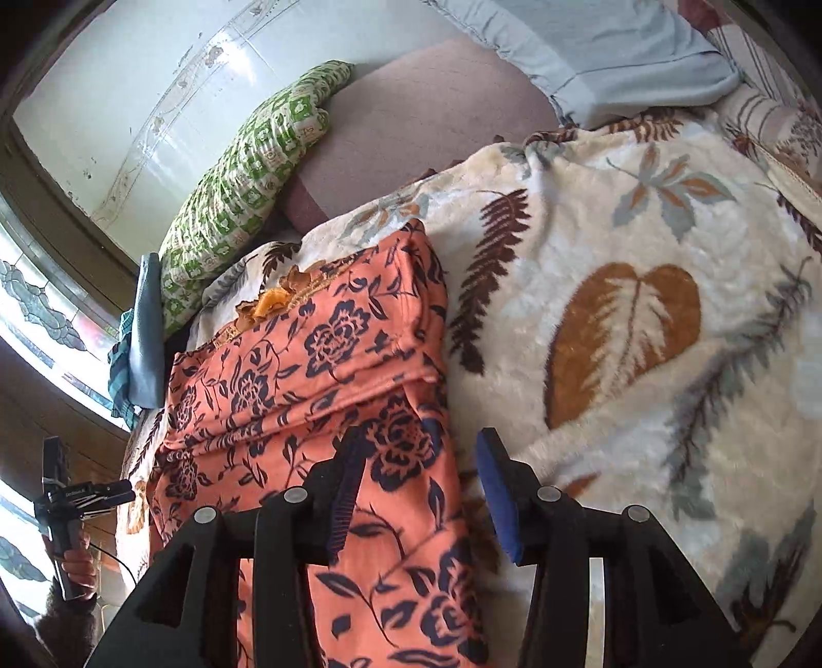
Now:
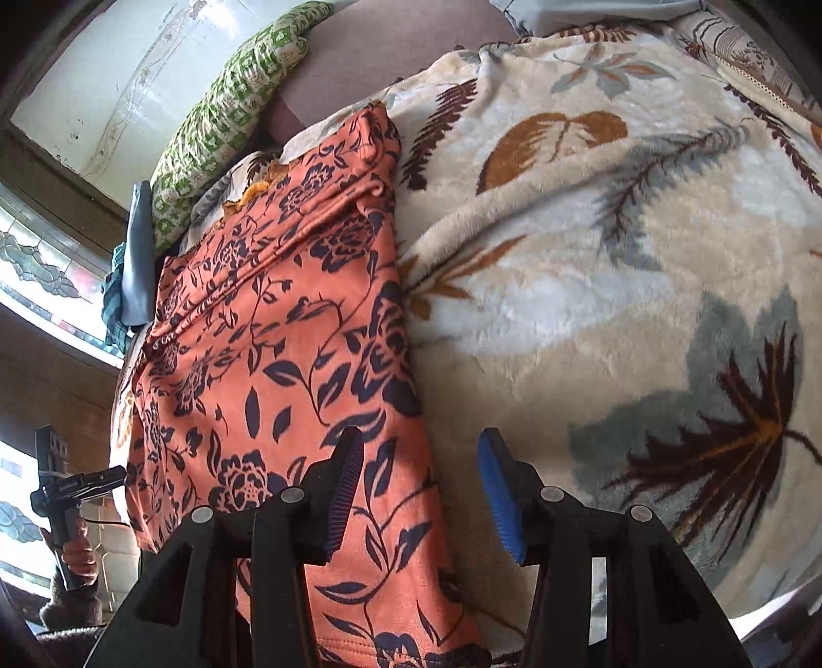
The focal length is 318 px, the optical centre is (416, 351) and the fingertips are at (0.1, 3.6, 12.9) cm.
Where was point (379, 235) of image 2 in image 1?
[441, 461]
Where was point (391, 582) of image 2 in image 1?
out of view
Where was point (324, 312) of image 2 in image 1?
[380, 535]
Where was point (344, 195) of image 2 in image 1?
[389, 375]
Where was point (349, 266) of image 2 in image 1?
[406, 489]
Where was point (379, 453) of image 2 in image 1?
out of view
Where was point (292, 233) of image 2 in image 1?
[327, 403]
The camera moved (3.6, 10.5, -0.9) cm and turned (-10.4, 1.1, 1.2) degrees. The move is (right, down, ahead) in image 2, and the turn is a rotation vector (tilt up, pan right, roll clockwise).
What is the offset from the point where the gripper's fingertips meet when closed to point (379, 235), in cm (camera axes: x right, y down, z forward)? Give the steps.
Match in image 1: (441, 461)
Lens distortion: small
Corrected for the turn = (441, 461) rotated by (10.4, -1.1, -1.2) degrees = (435, 399)
Parallax in y = 399 - 235 = 164 px
Pixels from centre = 399 - 351 = 48 px
Depth = (focal length * move down - pixels from centre * move ahead) / parallax = (318 * 10.5 - 48 * (-0.9)) / 164 = (3339 - (-43.2)) / 164 = 3382.2 / 164 = 20.6 cm
Right of the camera: about -2.5 cm
Down from the camera: about -7.9 cm
Offset = (right, down, depth) - fingertips = (-2.5, -7.9, 20.6) - (0.1, 3.6, 12.9) = (-2.6, -11.5, 7.7) cm
Between the fingers? no
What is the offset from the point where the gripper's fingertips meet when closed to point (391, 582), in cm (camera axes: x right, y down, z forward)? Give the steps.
Match in image 1: out of view, so can't triangulate
Estimated depth: about 11.1 cm
Right of the camera: about -1.1 cm
Down from the camera: about 10.1 cm
Offset = (right, down, depth) - fingertips = (-1.1, 10.1, 11.1) - (0.1, 3.6, 12.9) = (-1.2, 6.5, -1.8) cm
Between the fingers? no
